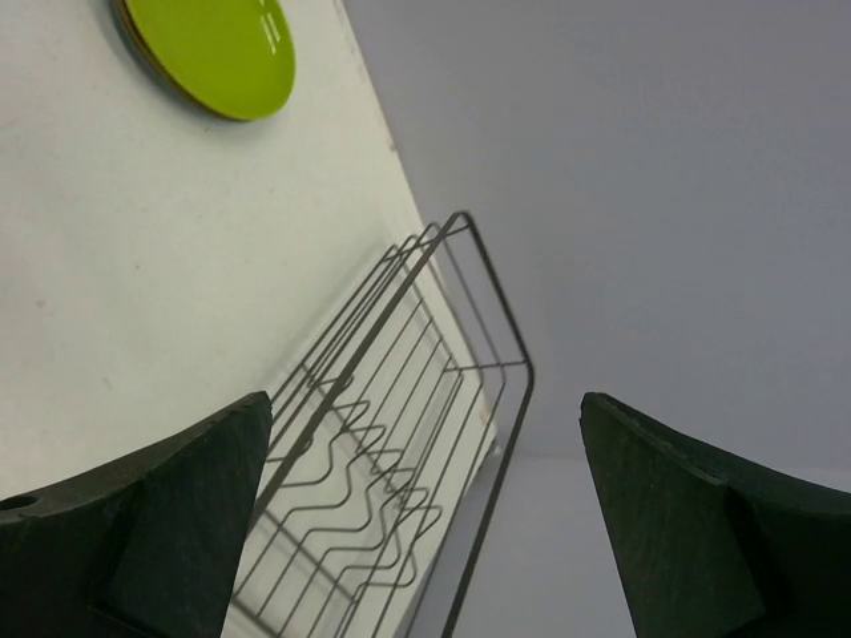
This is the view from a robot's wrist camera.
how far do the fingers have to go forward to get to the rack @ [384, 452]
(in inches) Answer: Roughly 7.5 inches ahead of the tips.
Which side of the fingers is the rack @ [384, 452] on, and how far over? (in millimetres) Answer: For the rack @ [384, 452]: 47 millimetres left.
